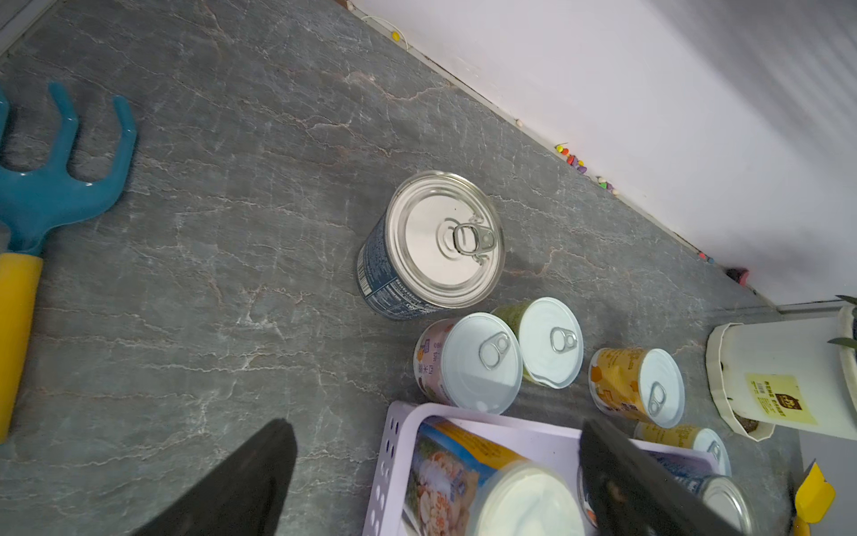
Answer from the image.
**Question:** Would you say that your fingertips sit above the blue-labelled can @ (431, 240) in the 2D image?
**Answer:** Nope.

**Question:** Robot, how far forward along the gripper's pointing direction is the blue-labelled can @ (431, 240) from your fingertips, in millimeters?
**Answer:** Measured along the approach axis, the fingertips are short of the blue-labelled can @ (431, 240) by 114 millimeters.

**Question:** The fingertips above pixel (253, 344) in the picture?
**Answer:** Nope.

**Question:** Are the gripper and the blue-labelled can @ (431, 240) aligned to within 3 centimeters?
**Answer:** yep

